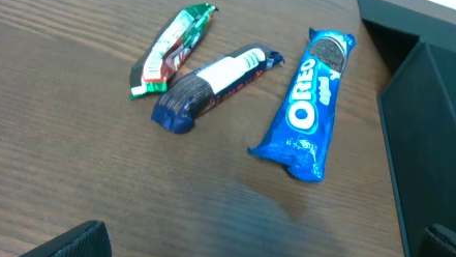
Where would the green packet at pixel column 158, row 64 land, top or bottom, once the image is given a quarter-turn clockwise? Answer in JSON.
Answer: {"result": "top"}
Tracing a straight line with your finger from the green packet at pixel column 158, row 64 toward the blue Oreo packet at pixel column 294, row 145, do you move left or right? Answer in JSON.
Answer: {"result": "right"}
